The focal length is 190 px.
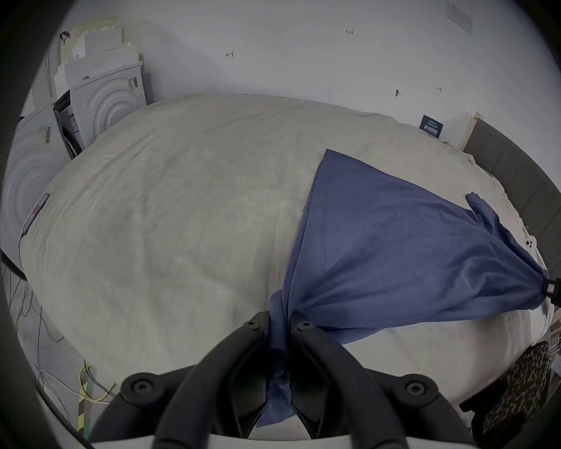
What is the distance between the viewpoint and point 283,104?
2.232ft

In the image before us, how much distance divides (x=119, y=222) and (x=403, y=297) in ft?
1.31

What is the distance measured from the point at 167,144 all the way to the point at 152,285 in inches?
14.47

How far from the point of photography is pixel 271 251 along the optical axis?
0.21m

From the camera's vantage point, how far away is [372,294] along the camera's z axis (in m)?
0.16

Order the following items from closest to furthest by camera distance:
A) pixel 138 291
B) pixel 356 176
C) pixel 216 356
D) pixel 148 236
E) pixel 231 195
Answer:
pixel 216 356
pixel 138 291
pixel 148 236
pixel 231 195
pixel 356 176

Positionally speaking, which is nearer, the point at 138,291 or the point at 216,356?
the point at 216,356

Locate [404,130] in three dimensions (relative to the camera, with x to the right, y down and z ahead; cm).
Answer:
(59.3, -46.0, 68.6)

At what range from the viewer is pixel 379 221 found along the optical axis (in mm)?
227

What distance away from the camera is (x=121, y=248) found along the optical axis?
7.44 inches

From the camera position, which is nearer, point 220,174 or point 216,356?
point 216,356

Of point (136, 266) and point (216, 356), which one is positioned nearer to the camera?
point (216, 356)

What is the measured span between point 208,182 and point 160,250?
13.6 cm

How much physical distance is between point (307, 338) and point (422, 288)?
7.27 inches

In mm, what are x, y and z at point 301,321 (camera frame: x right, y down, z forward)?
(11, 52, 90)

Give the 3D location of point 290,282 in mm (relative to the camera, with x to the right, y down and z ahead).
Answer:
(9, 51, 158)

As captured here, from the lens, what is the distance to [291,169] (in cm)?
31.6

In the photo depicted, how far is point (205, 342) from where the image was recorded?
13.5 cm

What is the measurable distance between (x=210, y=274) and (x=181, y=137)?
40.2 cm

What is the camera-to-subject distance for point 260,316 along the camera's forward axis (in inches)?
3.83

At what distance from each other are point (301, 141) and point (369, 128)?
36.6cm

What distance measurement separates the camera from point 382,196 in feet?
0.86

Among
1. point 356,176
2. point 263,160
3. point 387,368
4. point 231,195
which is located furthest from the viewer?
point 263,160
